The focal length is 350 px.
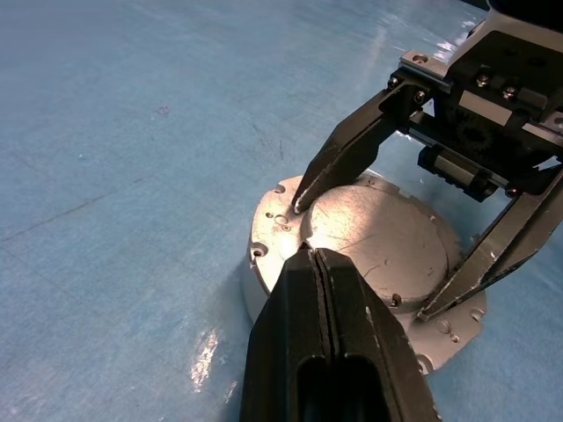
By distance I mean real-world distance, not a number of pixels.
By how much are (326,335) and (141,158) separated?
0.164m

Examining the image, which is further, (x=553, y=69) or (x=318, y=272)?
(x=553, y=69)

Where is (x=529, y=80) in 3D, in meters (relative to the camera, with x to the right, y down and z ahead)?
(0.086, -0.047, 0.119)

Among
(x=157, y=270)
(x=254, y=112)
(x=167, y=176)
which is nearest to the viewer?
(x=157, y=270)

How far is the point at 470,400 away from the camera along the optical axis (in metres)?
0.145

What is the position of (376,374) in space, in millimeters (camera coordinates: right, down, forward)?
(16, 27, 58)

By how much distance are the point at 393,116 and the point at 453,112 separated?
0.95 inches

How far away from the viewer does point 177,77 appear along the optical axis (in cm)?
26.1

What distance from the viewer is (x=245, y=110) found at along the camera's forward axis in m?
0.251

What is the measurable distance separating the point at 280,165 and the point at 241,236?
0.064 metres

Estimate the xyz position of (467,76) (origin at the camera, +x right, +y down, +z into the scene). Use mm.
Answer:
(68, -51, 126)

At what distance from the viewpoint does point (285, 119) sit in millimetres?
256

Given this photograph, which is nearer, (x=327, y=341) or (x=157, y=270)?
(x=327, y=341)

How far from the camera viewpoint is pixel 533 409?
15.0 centimetres

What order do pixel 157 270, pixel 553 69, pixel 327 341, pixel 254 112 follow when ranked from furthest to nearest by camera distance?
1. pixel 254 112
2. pixel 157 270
3. pixel 553 69
4. pixel 327 341

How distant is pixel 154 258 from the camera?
0.153m

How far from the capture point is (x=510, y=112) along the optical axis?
0.399 feet

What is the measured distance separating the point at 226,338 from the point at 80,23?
0.294 meters

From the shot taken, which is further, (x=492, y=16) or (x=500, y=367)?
(x=500, y=367)

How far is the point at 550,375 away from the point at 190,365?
166 mm

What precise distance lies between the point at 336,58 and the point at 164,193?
0.850 feet

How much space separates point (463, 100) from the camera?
0.436 feet

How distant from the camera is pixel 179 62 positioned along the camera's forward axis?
276 millimetres
